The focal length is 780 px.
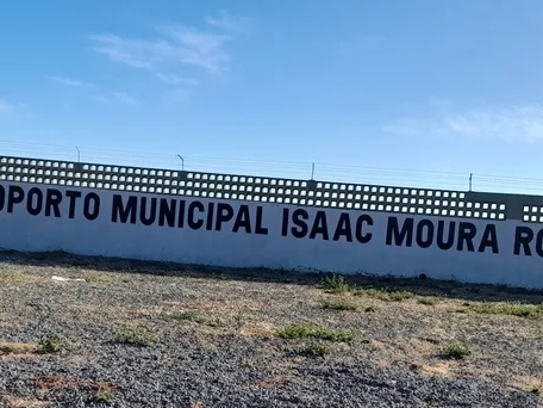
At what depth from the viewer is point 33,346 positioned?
791cm

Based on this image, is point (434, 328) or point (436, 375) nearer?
point (436, 375)

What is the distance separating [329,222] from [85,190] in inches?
264

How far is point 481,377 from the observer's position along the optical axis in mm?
7546

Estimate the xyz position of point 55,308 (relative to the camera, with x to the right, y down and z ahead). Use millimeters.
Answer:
(-2998, 1449, 10802)

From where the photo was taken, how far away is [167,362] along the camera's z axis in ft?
24.6

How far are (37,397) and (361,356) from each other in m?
3.70

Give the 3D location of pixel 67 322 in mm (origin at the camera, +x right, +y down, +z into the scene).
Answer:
(-2517, 1463, 9584)

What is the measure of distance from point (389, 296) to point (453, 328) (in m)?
3.98

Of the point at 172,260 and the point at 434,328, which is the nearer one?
the point at 434,328

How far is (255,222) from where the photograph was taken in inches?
803

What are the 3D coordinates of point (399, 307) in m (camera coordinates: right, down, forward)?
(2.29, 1.84, 13.76)

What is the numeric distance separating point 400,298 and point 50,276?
273 inches

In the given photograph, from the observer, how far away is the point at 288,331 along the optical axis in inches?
369

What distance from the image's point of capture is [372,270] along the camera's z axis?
19.7m

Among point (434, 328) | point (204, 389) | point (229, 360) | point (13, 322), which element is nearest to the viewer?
point (204, 389)

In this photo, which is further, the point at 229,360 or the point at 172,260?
the point at 172,260

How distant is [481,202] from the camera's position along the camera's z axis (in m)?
19.5

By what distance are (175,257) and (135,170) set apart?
2.63 metres

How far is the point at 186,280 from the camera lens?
53.3ft

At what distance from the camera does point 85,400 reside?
19.4 ft

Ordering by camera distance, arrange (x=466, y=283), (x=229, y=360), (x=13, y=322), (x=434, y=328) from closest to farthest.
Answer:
(x=229, y=360), (x=13, y=322), (x=434, y=328), (x=466, y=283)

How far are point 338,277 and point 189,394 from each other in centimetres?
1212
